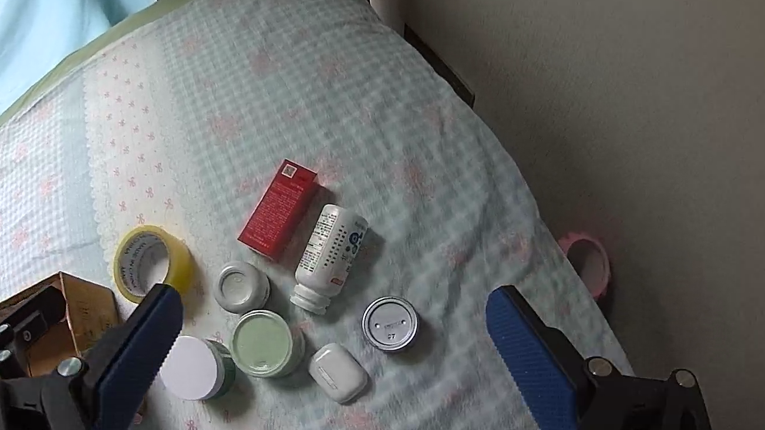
1. How much length does the red box at 290,189 have? In millimetres, please. No need to be exact.
close to 101 millimetres
2. Looking at this photo, is the small round cap at 388,324 or the red box at 290,189 farther from where the picture was taken?
The red box is further away.
3. Can u tell how long the small white bottle at 330,252 is
In millimetres, please. No need to be exact.
Maybe 105 millimetres.
4. The red box at 290,189 width? In millimetres, please. No need to be exact.
I'd put it at 45 millimetres.
5. I'm about to grab the small white bottle at 330,252. How wide is it? In millimetres, please. No need to be exact.
About 46 millimetres across.
6. Tell me how far into the scene the green-lidded jar at 265,348 sits, measured from the camera. In millimetres, please. No need to be exact.
I'd estimate 312 millimetres.
